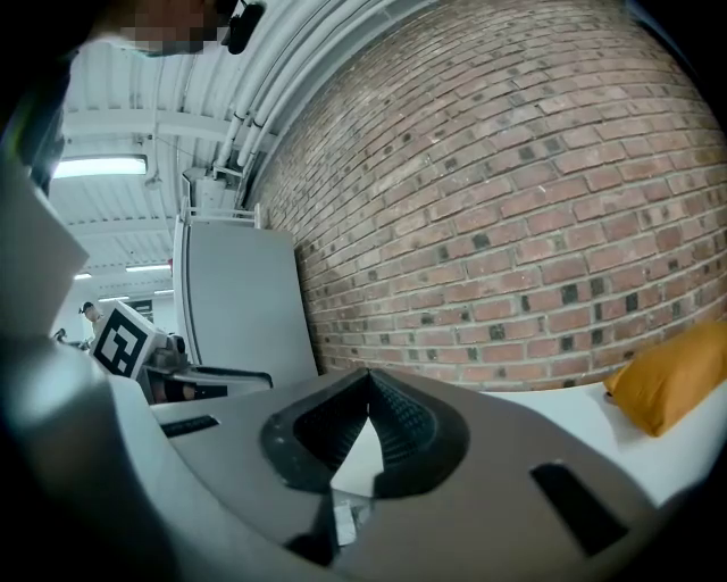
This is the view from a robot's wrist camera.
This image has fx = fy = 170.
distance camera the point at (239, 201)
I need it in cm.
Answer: 168.3cm
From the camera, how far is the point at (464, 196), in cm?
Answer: 39.1cm
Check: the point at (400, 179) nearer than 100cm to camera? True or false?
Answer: true
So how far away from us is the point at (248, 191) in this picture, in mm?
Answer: 1769mm
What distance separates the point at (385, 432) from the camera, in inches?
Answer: 3.3in
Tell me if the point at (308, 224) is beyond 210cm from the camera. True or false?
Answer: false
